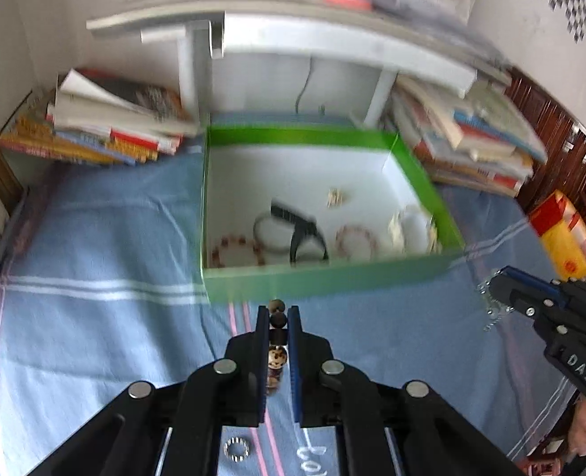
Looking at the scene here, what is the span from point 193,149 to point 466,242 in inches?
17.47

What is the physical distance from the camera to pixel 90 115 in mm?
235

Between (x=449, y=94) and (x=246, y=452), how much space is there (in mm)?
488

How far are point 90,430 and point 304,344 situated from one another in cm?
7.3

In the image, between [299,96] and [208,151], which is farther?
[299,96]

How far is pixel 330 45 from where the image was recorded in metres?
0.169

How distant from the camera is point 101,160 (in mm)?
327

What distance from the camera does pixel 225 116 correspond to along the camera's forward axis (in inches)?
18.58

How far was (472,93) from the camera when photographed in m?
0.333

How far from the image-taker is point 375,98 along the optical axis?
1.503 feet

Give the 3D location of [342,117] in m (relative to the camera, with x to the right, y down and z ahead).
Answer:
(0.106, -0.253, 0.534)

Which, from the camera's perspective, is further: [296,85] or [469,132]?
[296,85]

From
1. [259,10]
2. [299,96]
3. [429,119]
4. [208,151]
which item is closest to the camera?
[259,10]

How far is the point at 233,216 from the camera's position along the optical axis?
1.056 ft

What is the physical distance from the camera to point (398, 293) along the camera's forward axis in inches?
11.99

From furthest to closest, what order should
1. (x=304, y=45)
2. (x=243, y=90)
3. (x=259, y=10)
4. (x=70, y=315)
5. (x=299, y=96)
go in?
(x=299, y=96) → (x=243, y=90) → (x=70, y=315) → (x=304, y=45) → (x=259, y=10)

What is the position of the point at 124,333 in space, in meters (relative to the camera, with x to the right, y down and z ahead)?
(-0.166, 0.095, 0.225)

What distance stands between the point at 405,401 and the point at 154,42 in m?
0.516

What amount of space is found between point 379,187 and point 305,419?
38.1 cm

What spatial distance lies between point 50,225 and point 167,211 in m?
0.186

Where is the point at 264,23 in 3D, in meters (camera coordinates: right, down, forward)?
(-0.017, -0.147, 0.146)

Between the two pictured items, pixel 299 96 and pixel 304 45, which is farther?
pixel 299 96

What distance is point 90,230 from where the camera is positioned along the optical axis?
0.915 feet
